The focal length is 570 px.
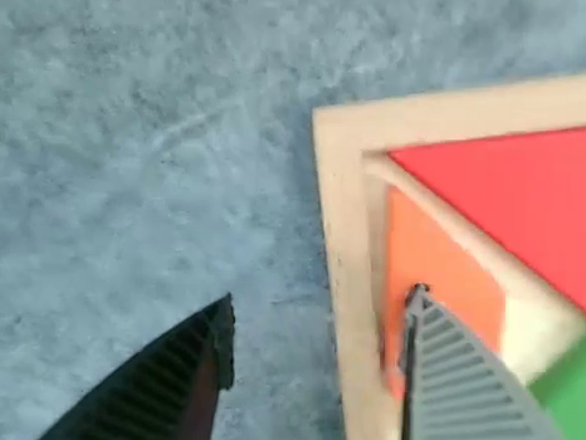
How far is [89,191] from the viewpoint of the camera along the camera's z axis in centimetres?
13.0

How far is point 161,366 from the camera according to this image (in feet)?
0.339

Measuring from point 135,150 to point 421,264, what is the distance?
7.0 cm

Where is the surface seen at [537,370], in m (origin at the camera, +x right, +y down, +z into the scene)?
(0.059, 0.036, 0.140)

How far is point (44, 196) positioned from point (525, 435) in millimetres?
109

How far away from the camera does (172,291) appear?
5.41 inches

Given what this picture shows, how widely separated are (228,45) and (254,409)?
9.0cm

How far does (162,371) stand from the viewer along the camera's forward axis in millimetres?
102

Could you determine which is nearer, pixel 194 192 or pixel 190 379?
pixel 190 379

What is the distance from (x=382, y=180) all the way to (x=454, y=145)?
0.016 metres

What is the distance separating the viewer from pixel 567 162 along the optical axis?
11.9 centimetres

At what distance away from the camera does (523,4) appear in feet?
0.393

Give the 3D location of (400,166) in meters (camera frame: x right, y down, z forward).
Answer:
(0.023, -0.011, 0.123)

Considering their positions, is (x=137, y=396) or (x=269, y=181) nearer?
(x=137, y=396)

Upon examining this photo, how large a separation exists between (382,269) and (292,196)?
0.027 m

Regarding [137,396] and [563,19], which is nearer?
[137,396]

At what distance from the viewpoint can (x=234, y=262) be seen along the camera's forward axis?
0.135m

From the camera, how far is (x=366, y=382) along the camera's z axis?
13.5 cm

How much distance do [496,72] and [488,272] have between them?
0.044 m

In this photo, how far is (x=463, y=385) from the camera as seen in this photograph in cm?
9.4

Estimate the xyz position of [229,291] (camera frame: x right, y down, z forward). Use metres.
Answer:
(-0.015, 0.017, 0.137)
